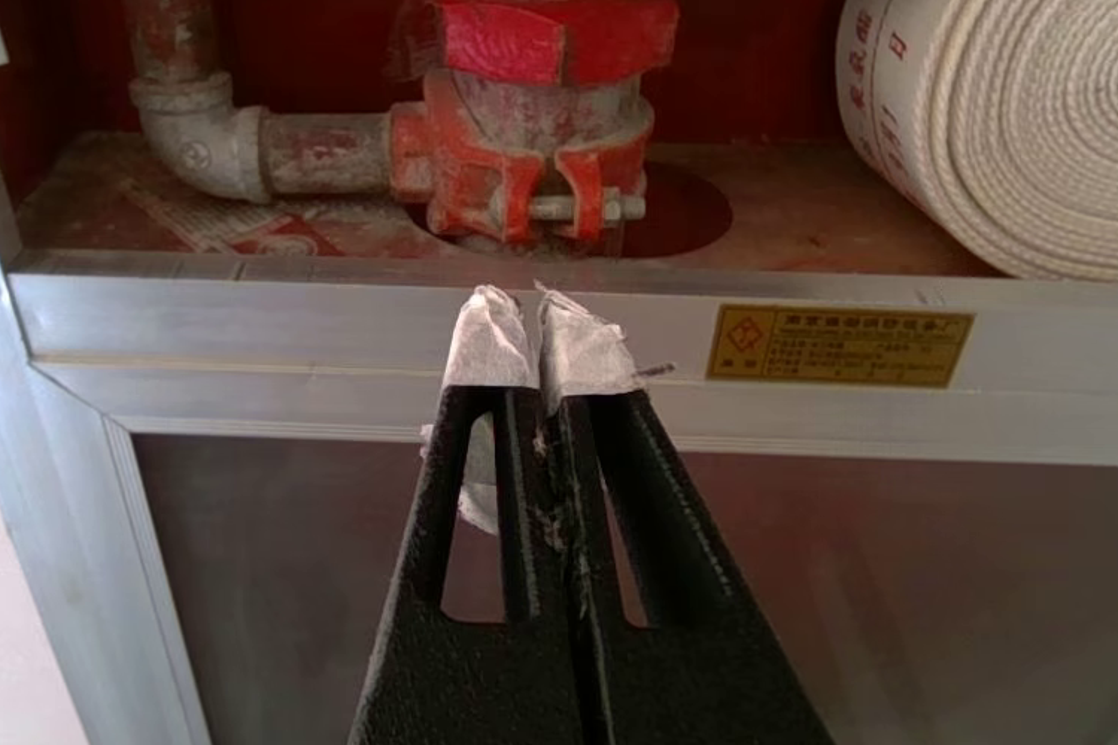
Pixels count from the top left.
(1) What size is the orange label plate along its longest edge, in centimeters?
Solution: 9.4
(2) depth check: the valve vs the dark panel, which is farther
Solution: dark panel
